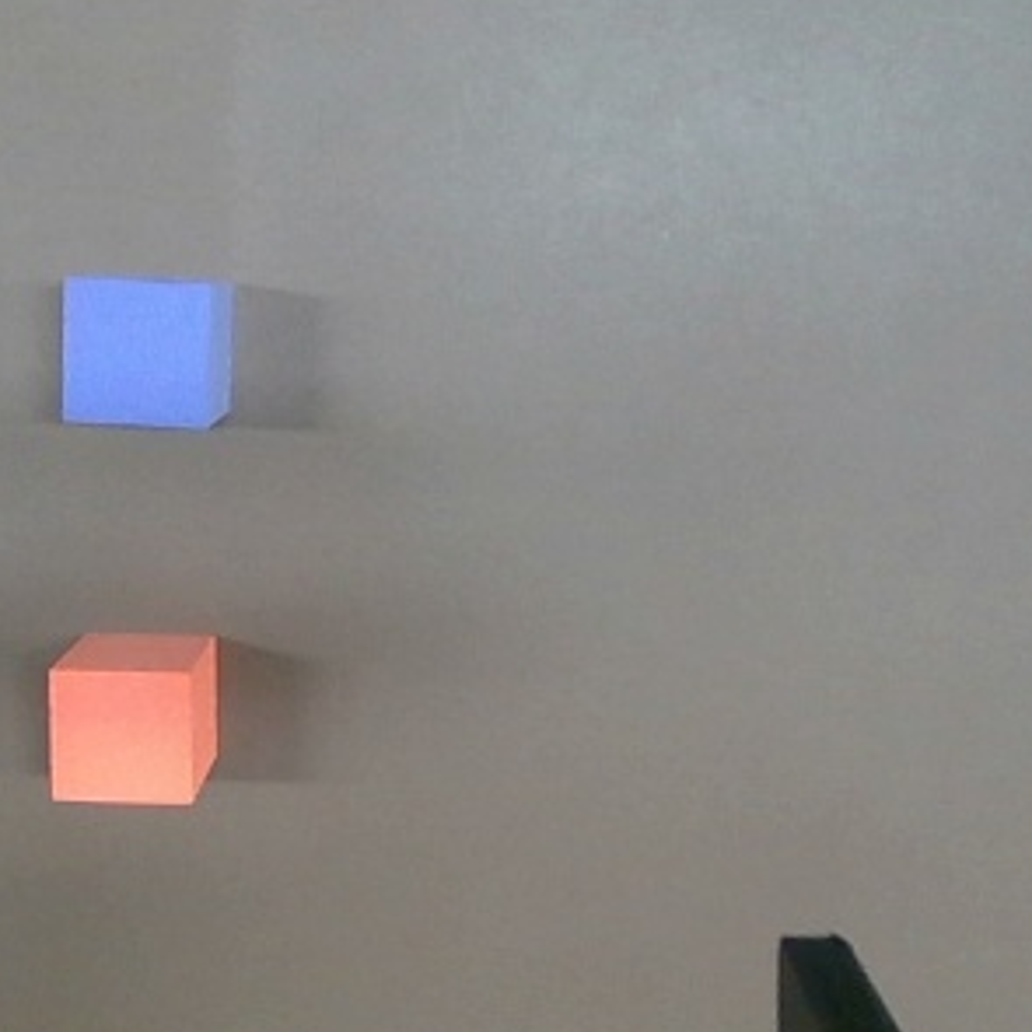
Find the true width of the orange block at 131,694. 71 millimetres
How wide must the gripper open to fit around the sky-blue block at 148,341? 67 millimetres
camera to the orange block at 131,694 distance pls 583 millimetres
